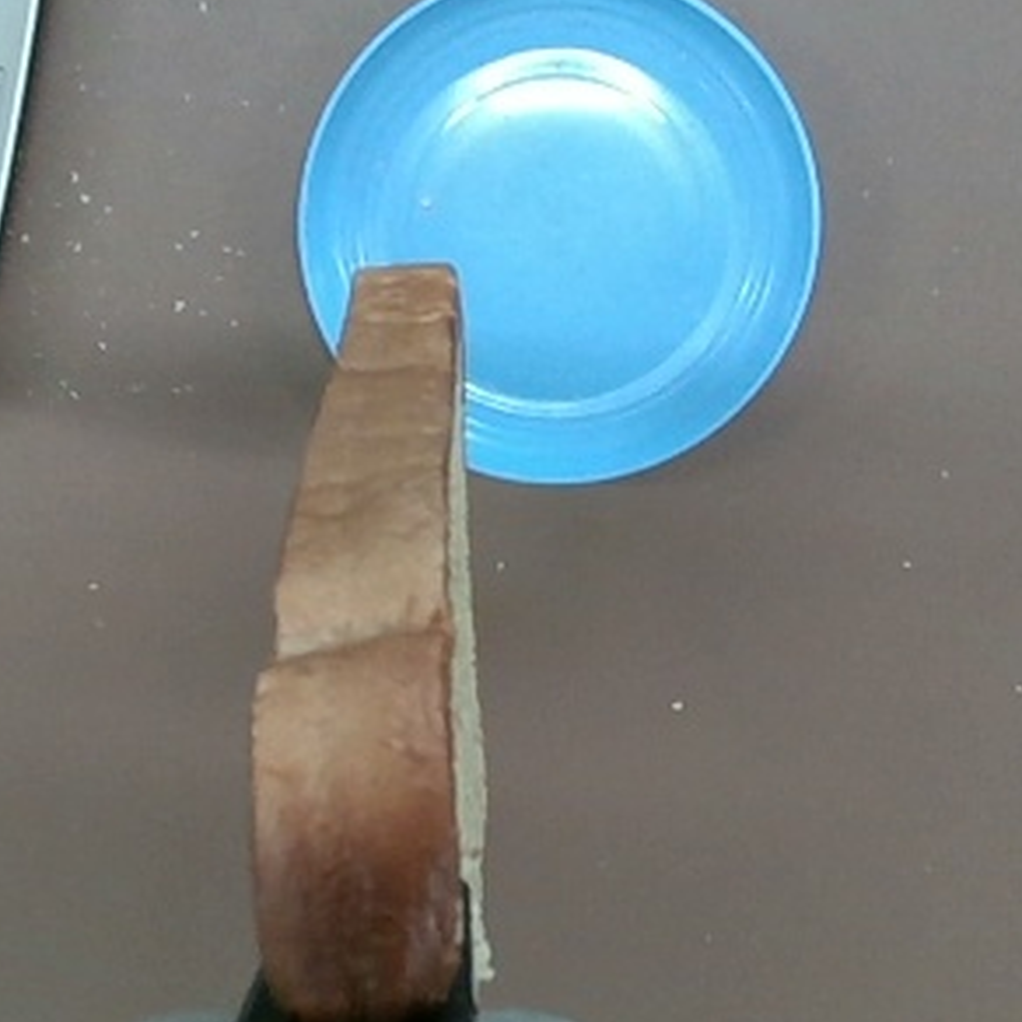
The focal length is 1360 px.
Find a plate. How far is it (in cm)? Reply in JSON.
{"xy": [561, 131], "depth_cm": 52.4}
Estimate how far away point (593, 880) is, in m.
0.608
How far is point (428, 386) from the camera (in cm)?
17.3
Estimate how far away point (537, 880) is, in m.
0.608
